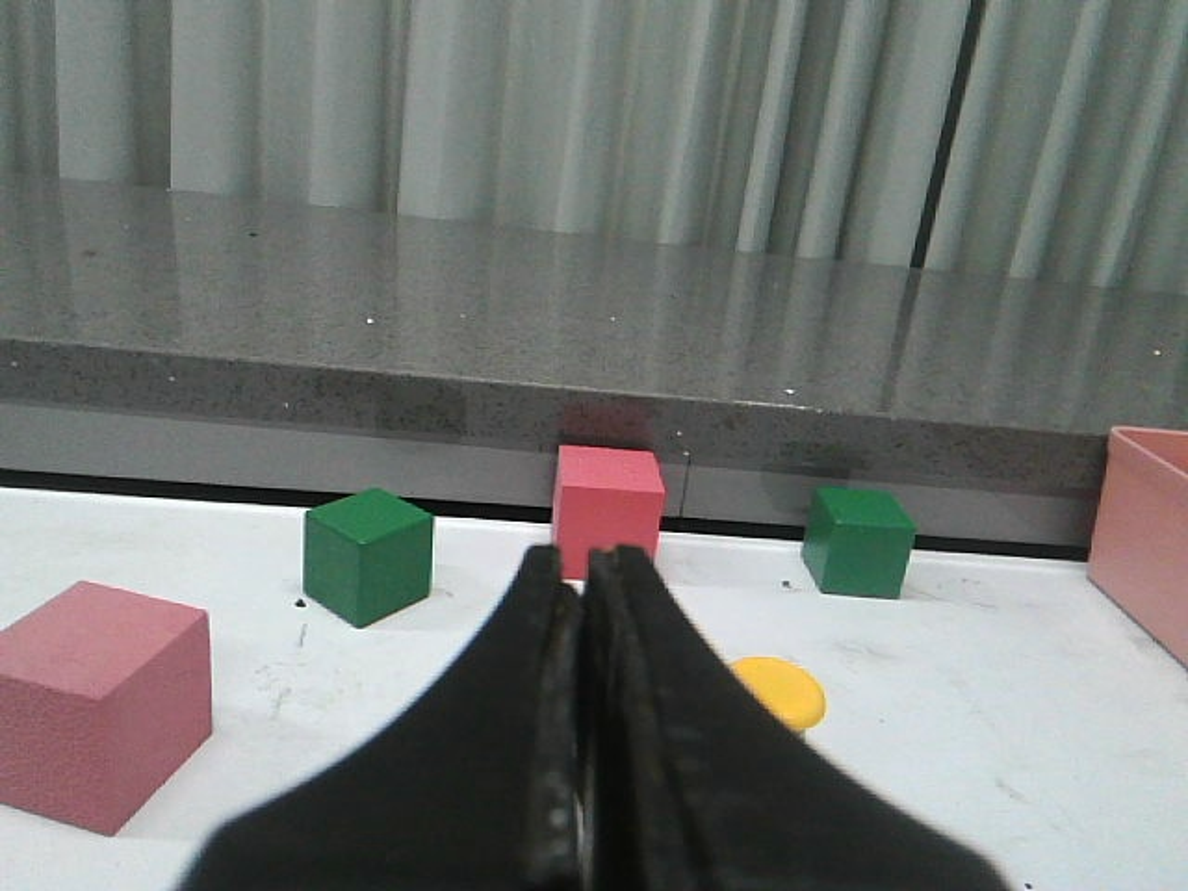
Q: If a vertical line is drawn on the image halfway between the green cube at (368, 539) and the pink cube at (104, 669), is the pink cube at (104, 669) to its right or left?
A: left
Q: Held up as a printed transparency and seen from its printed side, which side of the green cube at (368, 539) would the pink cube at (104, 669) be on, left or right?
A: left
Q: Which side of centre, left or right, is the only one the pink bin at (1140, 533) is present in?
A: right
